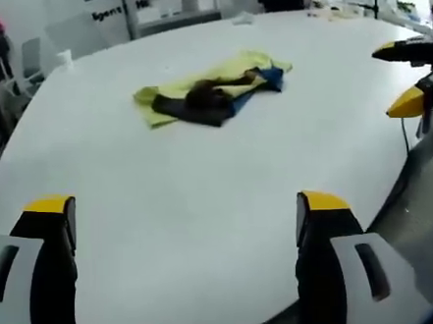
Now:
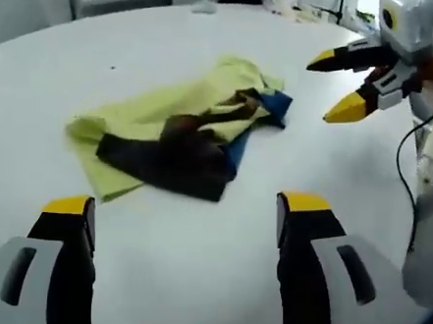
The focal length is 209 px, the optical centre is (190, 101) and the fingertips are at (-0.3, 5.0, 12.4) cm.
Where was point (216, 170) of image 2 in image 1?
[219, 108]
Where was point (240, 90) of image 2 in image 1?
[248, 69]
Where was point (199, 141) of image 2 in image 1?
[211, 94]
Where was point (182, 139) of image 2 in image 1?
[201, 92]
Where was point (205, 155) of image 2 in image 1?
[214, 100]
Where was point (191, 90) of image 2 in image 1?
[214, 71]
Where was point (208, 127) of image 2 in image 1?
[219, 87]
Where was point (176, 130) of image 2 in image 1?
[197, 88]
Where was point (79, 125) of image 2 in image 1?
[141, 93]
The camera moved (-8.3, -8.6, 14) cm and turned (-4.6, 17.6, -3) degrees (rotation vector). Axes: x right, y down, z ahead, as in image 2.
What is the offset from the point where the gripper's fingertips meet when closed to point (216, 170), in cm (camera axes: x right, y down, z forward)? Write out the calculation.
In image 1: (219, 108)
Lens distortion: small
Corrected for the turn = (219, 108) rotated by (4.6, -17.6, 3) degrees = (154, 91)
Disparity in y = 91 − 170 = -79 px
Pixels from centre = 91 − 101 = -10 px
Depth = (focal length × move down − pixels from centre × move ahead) / disparity = (209 × (-8.6) − (-10) × 14) / (-79) = (-1797.4 − (-140)) / (-79) = -1657.4 / (-79) = 21.0 cm
Right of the camera ≈ 2.7 cm
Down from the camera ≈ 7.2 cm
Offset = (right, down, depth) − fingertips = (2.7, 7.2, 21.0) − (-0.3, 5.0, 12.4) = (3.0, 2.2, 8.6) cm
Between the fingers? no
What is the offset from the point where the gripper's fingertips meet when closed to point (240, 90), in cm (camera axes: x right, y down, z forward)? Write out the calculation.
In image 1: (248, 69)
Lens distortion: small
Corrected for the turn = (248, 69) rotated by (4.6, -17.6, 3) degrees = (185, 54)
Disparity in x = 185 − 240 = -55 px
Pixels from centre = 185 − 190 = -5 px
Depth = (focal length × move right − pixels from centre × move ahead) / disparity = (209 × (-8.3) − (-5) × 14) / (-55) = (-1734.7 − (-70)) / (-55) = -1664.7 / (-55) = 30.3 cm
Right of the camera = (x − centre x) × depth / focal length = (240 − 190) × 30.3 / 209 = 7.2 cm
Down from the camera = (y − centre y) × depth / focal length = (90 − 101) × 30.3 / 209 = -1.6 cm
Offset = (right, down, depth) − fingertips = (7.2, -1.6, 30.3) − (-0.3, 5.0, 12.4) = (7.5, -6.6, 17.9) cm
Between the fingers? no
